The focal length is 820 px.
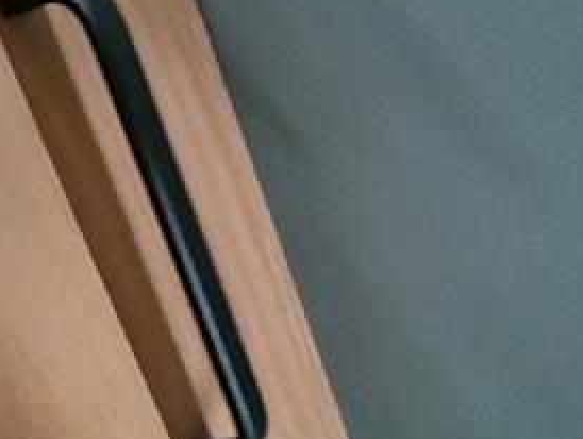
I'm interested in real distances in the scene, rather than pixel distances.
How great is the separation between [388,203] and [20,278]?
0.213m

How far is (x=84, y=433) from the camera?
18.7 centimetres

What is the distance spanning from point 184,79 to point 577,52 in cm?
15.3

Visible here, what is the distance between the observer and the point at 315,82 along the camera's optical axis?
353mm

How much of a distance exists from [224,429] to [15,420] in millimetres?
139

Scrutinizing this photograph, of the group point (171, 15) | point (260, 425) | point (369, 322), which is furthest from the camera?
point (369, 322)

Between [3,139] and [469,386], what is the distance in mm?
270

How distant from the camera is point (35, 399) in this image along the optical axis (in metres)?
0.175

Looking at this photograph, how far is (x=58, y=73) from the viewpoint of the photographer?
0.250 meters

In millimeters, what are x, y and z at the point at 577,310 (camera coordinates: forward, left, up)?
(356, -121, -39)

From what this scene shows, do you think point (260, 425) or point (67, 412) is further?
point (260, 425)

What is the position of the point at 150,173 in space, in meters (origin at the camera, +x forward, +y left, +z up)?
(0.236, 0.041, 0.013)

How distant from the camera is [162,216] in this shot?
0.241 meters

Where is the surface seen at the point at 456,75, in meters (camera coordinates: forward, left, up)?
(0.334, -0.066, 0.058)

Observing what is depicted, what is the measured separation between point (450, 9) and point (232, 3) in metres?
0.092

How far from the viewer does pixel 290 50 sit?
35.2 cm

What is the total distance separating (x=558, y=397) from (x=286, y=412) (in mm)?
123

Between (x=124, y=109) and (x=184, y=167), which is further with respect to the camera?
(x=184, y=167)

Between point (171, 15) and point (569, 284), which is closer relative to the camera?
point (171, 15)

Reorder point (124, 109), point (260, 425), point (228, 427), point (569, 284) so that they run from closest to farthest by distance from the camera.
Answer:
point (124, 109) < point (260, 425) < point (228, 427) < point (569, 284)

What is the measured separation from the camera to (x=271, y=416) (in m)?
0.349

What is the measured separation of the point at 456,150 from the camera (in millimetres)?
346

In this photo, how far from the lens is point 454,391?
39.2 cm
